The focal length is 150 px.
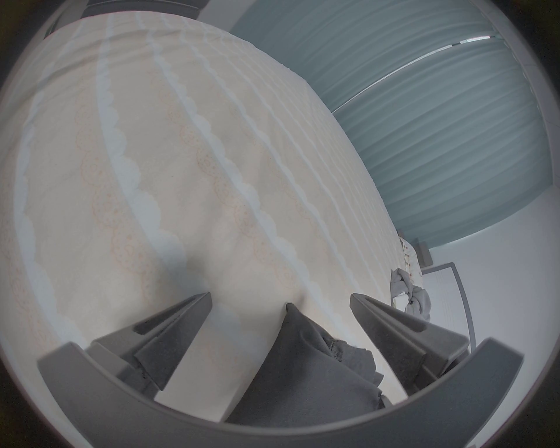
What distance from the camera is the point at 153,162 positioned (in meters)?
0.080

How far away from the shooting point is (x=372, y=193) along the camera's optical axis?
0.691 m

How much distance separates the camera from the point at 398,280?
1.317 ft

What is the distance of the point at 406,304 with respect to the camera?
327 mm

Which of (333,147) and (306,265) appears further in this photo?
(333,147)

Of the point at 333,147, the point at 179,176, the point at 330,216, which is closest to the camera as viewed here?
the point at 179,176

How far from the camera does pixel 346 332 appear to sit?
6.26 inches

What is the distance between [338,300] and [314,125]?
42.1 centimetres

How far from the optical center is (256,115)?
0.185 metres

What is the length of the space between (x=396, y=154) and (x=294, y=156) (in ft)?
4.418

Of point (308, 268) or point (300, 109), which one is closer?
point (308, 268)

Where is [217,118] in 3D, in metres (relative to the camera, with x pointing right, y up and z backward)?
(-0.064, 0.111, -0.133)

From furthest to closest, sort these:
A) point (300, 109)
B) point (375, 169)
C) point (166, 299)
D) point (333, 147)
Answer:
1. point (375, 169)
2. point (333, 147)
3. point (300, 109)
4. point (166, 299)

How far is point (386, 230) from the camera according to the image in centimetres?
61.5

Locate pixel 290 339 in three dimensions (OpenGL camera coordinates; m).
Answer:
(0.009, -0.084, -0.095)

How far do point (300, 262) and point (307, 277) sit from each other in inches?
0.70

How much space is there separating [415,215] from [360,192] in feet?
4.223

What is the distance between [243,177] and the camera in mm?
132

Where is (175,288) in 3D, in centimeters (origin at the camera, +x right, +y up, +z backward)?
(-5.7, -3.5, -7.0)

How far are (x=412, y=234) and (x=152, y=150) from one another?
1914mm

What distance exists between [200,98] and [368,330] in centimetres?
24.7

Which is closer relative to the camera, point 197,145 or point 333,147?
point 197,145

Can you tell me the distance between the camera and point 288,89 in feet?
1.194
